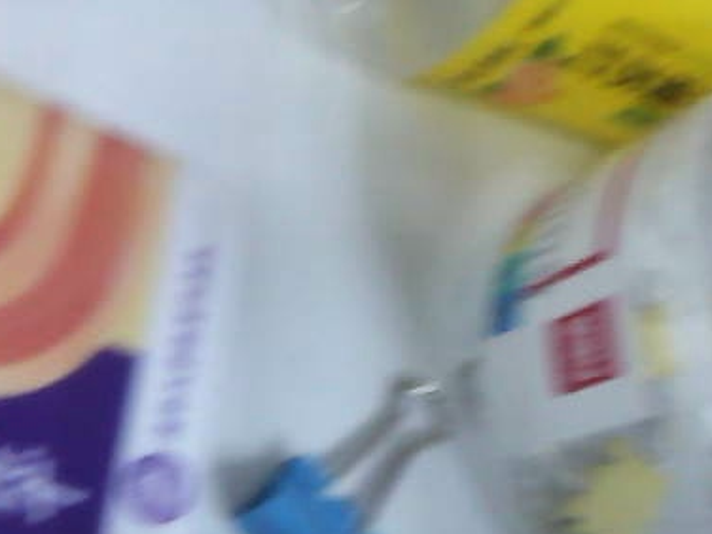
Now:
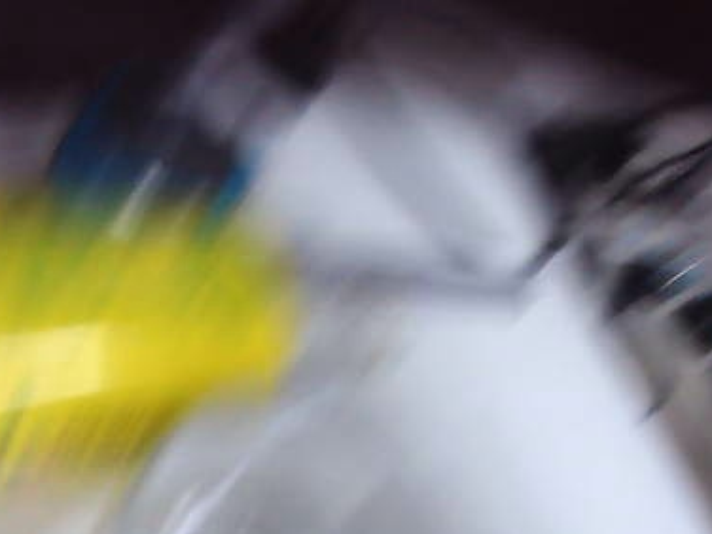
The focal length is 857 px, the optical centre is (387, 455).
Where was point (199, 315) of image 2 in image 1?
out of view
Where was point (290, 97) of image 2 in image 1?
out of view
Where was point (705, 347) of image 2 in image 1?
out of view
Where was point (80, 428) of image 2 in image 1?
[651, 27]
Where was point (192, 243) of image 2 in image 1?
out of view
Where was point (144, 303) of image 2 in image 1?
out of view
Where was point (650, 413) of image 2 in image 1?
out of view
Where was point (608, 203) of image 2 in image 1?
out of view
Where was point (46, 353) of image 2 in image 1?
out of view
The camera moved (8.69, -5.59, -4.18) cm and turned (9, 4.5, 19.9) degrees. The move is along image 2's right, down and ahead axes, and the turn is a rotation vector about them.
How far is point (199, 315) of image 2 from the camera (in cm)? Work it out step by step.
In image 1: out of view, so can't triangulate
Depth ≈ 22.7 cm
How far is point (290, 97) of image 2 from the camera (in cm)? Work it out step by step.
In image 1: out of view, so can't triangulate
Depth ≈ 39.3 cm
